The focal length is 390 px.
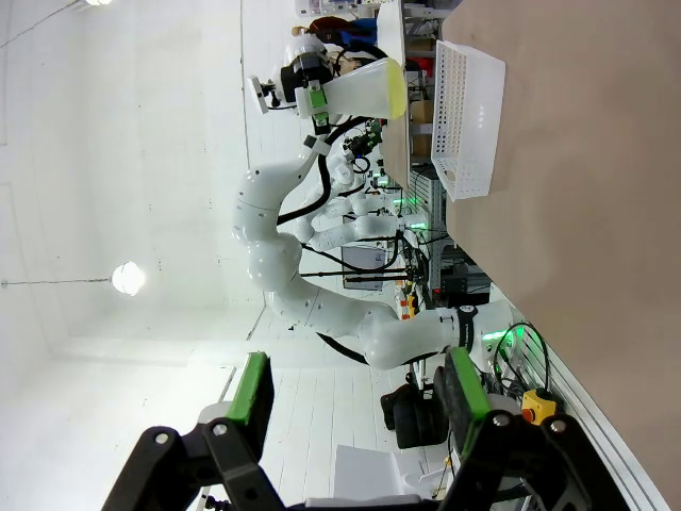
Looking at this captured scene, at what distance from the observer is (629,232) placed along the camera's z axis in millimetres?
311

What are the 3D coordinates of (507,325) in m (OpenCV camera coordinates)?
(0.410, 0.165, 0.898)

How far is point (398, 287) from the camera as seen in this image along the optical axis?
2811mm

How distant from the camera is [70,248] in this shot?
4.033m

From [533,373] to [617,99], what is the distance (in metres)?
0.678

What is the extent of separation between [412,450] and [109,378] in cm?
305.6

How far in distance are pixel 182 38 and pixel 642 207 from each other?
200.55 inches

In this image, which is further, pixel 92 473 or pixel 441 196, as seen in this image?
pixel 92 473

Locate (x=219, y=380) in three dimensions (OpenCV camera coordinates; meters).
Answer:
(-1.234, 1.199, 3.546)

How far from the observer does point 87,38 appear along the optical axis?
11.967 ft

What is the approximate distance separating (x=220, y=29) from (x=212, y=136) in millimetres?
1393

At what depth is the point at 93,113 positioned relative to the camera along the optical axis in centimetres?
399.8

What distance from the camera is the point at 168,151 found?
4.363 m

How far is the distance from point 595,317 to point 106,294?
564.5 cm

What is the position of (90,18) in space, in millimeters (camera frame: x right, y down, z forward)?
(-3363, -3200, 3557)

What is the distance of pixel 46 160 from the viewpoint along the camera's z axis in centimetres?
351.5

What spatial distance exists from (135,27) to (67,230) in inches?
108.29

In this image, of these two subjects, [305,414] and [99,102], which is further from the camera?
[99,102]

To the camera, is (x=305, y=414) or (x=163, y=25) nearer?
(x=305, y=414)

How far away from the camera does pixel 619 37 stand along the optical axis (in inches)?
10.54

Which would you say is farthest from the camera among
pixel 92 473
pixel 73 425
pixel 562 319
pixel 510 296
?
pixel 73 425

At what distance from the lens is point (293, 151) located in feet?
15.025

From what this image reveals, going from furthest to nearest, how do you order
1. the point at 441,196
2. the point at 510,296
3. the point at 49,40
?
1. the point at 49,40
2. the point at 441,196
3. the point at 510,296
